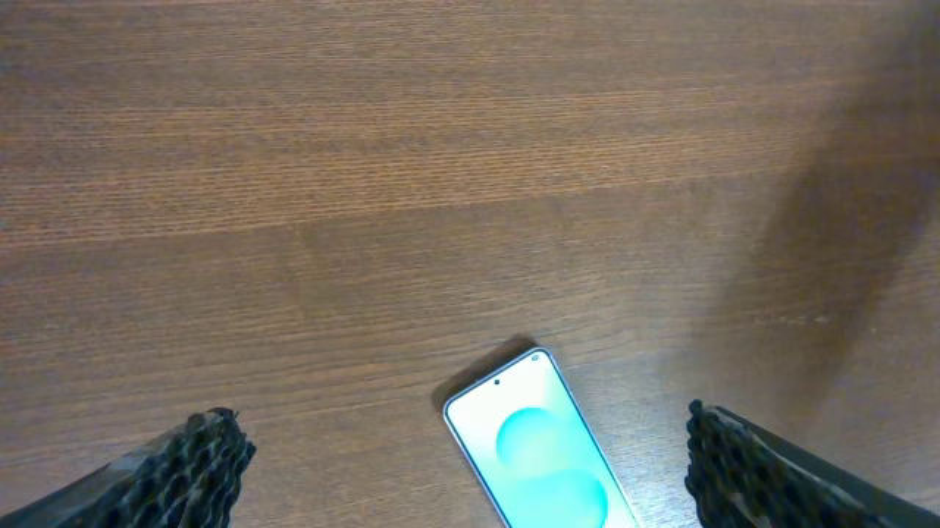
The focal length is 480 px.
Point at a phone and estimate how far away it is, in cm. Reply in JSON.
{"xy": [514, 418], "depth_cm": 27.1}
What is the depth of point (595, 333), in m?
0.291
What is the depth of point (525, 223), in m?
0.281
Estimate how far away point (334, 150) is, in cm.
25.8
